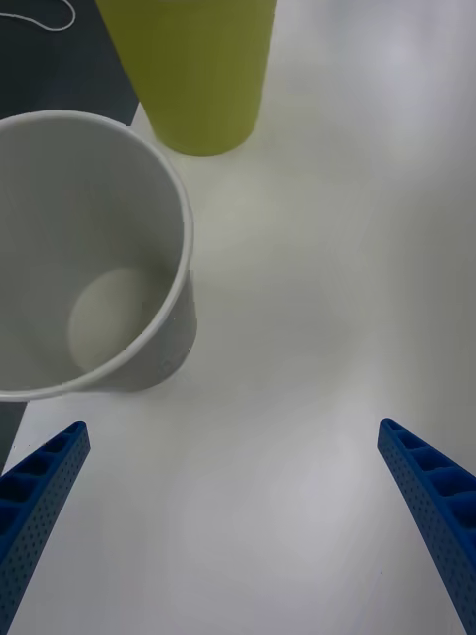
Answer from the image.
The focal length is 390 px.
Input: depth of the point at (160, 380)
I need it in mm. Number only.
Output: 444
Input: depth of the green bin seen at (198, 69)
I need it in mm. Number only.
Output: 394
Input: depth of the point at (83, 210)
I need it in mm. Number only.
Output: 376
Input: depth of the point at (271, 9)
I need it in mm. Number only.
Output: 384
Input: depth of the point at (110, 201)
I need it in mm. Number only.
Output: 365
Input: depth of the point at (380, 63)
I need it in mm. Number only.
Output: 587
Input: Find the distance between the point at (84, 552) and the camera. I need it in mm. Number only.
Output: 414
